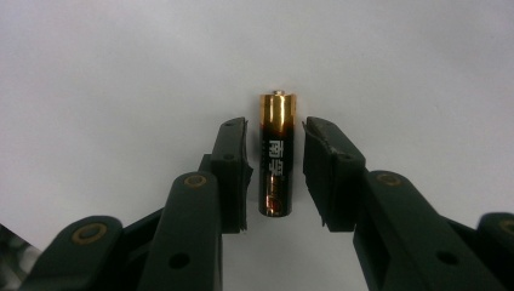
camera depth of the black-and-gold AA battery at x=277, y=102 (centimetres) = 10
